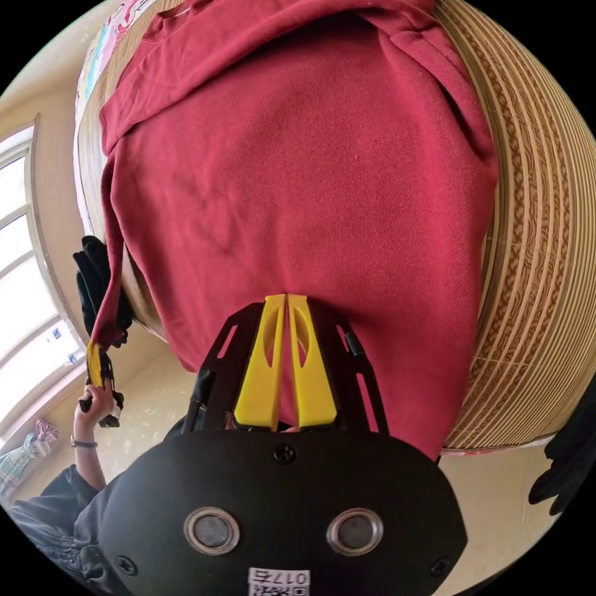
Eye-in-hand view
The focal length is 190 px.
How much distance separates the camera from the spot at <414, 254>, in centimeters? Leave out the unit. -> 9.8
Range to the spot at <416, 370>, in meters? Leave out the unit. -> 0.125
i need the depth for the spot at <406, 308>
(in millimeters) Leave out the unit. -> 112
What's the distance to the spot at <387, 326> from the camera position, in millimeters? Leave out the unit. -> 124
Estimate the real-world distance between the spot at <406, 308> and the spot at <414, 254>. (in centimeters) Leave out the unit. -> 3.4
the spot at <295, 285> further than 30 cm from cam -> No.
